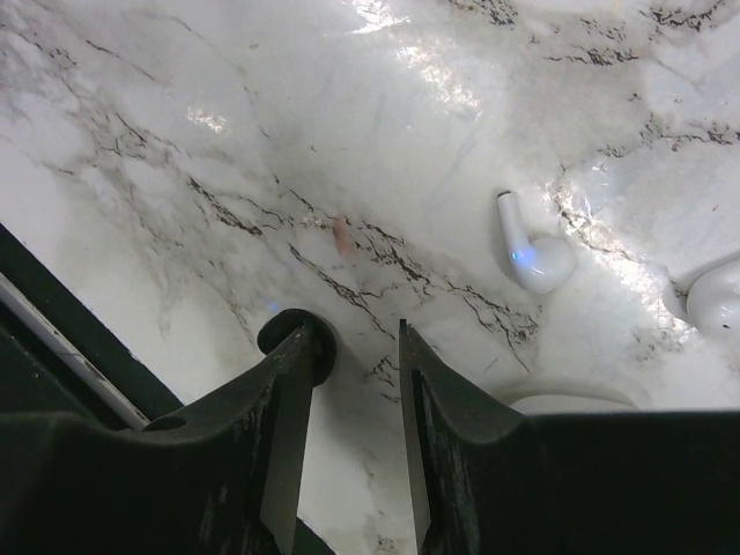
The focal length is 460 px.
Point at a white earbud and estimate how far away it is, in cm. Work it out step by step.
Pixel: (712, 303)
Edge pixels: (713, 269), (713, 335)
Apparent span = 335 - 269 = 66 px
True span ~ 2.0 cm
Depth = focal length * true span / apparent span = 460 * 2.0 / 66 = 13.9 cm
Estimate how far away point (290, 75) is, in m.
0.141
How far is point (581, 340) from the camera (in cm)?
14.6
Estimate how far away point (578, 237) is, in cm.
14.0
